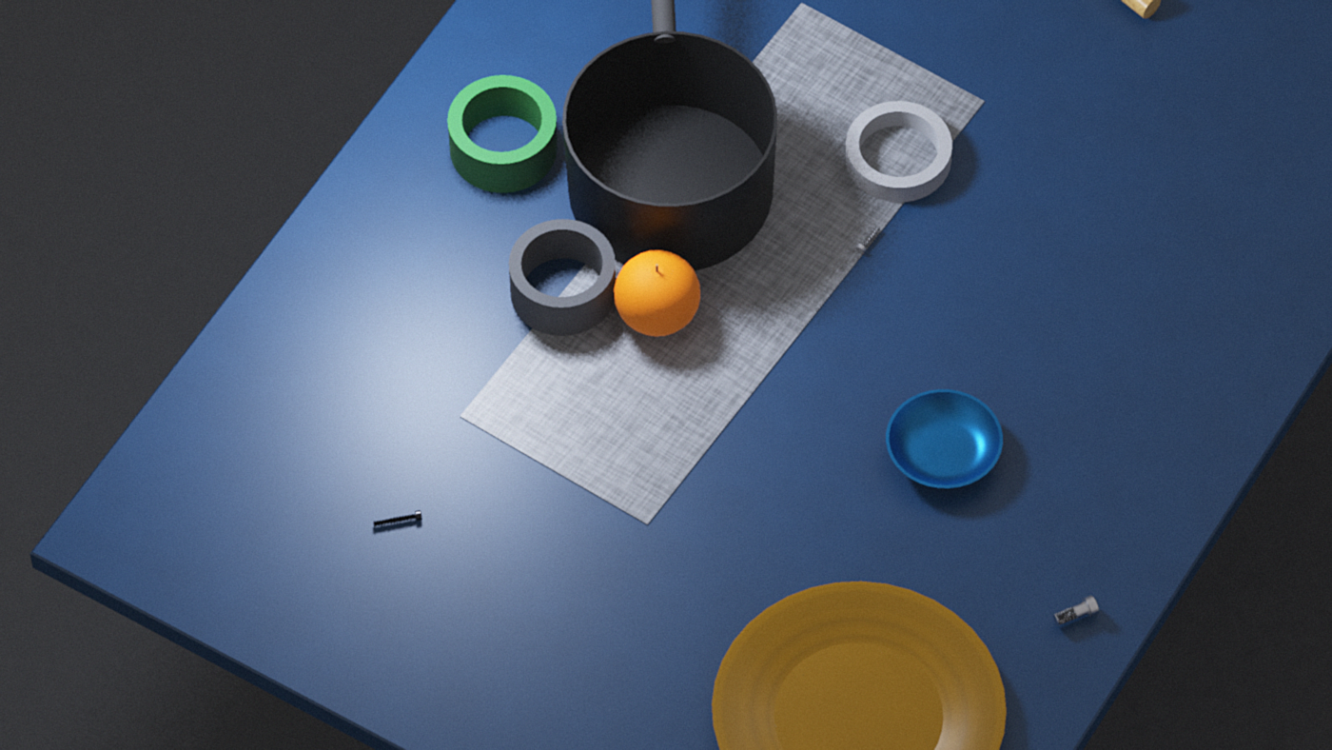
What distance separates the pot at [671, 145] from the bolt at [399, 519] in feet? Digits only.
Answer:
1.6
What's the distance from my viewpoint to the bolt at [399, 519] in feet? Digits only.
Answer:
17.4
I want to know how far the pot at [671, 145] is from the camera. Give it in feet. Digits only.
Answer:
18.2
